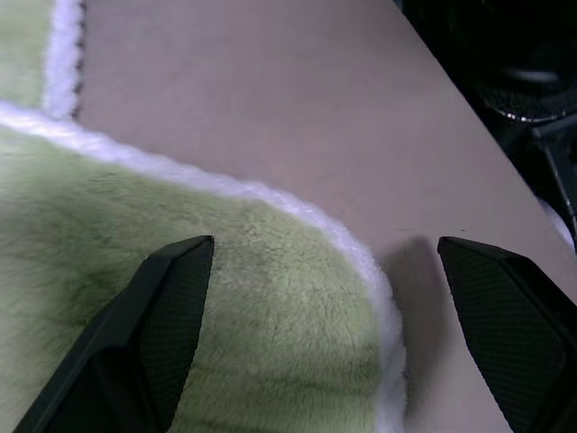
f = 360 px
| camera range to the point at (116, 208) | 9.8 cm |
| shallower of the point at (168, 291) and the point at (322, 375) | the point at (168, 291) |
| farther object (the point at (329, 232) | the point at (344, 77)) | the point at (344, 77) |
| the point at (263, 102)/the point at (522, 312) closer to camera | the point at (522, 312) |
| Euclidean the point at (522, 312)–the point at (322, 375) | 5.0 cm |
| distance from the point at (168, 291) to the point at (116, 208) | 4.1 cm |
